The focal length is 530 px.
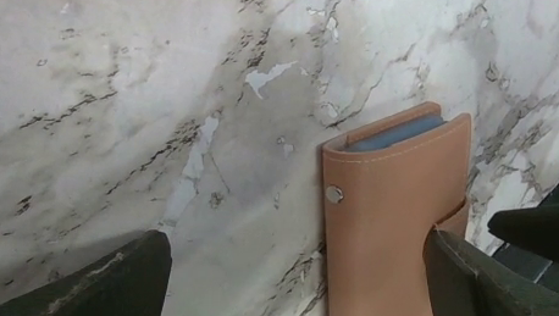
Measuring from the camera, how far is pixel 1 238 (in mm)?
126

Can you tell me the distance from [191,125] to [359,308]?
0.101m

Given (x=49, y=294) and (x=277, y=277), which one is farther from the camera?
(x=277, y=277)

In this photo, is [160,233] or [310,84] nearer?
[160,233]

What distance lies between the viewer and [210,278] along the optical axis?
17.2cm

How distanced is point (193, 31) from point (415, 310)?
15.3cm

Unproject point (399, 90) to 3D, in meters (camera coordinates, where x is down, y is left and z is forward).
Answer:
(-0.027, -0.049, 0.211)

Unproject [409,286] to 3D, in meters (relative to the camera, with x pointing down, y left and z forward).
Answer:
(0.054, -0.055, 0.217)

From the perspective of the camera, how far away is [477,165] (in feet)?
0.896

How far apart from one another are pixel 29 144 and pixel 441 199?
6.06 inches

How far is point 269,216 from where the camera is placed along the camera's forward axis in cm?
18.1

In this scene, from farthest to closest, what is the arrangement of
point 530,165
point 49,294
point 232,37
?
point 530,165, point 232,37, point 49,294

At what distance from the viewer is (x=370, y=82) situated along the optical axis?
19.7 cm

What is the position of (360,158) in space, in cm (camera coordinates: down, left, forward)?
(0.0, -2.8, 18.1)

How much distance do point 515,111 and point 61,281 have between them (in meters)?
0.257

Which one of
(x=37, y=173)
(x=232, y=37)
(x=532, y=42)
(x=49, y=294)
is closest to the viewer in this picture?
(x=49, y=294)

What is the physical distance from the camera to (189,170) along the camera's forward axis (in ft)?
0.510

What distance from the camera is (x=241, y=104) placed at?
0.161 m

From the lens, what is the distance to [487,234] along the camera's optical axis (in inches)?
12.10

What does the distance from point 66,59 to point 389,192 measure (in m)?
0.115

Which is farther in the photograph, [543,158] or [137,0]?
[543,158]

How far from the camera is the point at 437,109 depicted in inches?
9.00

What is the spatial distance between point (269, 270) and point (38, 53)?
104 millimetres
